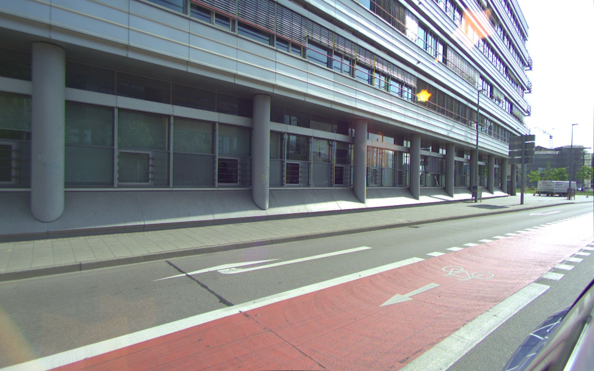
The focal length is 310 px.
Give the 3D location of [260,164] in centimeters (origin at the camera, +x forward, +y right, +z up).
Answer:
(1078, -113, 58)

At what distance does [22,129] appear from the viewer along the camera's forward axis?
755cm

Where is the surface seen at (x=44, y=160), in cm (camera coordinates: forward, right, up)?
(696, -564, 46)

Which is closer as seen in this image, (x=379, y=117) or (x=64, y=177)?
(x=64, y=177)

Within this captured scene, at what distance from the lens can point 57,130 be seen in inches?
281

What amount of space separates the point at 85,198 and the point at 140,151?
6.23 ft

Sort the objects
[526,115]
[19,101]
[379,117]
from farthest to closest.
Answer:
1. [526,115]
2. [379,117]
3. [19,101]

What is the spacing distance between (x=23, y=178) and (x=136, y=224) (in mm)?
2745

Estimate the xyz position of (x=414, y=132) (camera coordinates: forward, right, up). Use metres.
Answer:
(18.94, 7.46, 2.94)

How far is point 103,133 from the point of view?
8.56 meters

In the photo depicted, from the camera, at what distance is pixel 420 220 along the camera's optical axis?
12.3 m

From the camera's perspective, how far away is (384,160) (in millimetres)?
17919

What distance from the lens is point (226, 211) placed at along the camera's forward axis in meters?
9.90

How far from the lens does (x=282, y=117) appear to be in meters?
12.4

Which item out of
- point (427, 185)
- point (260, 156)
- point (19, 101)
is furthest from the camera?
point (427, 185)

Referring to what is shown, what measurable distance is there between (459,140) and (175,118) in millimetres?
20655

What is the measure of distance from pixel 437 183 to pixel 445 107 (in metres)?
5.43

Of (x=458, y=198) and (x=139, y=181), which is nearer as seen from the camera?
(x=139, y=181)

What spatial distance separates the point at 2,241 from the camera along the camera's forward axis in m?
6.44

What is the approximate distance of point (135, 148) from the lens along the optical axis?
892 centimetres

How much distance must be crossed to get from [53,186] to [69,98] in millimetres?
2249

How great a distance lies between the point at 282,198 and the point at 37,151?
7327 mm

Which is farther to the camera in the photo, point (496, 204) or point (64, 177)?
point (496, 204)
